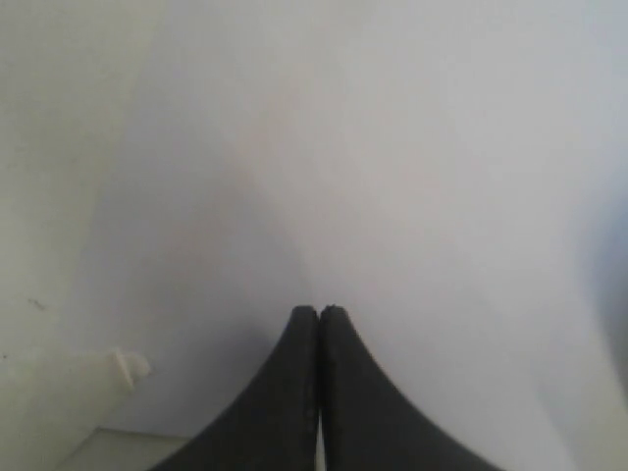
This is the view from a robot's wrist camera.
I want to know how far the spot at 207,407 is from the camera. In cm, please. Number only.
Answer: 11.9
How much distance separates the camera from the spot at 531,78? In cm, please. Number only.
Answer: 20.0
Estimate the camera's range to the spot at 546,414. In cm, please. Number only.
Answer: 16.3
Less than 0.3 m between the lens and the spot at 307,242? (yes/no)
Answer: yes
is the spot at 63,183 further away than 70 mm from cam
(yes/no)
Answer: yes
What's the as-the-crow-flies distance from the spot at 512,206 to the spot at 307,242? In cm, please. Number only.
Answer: 8.5
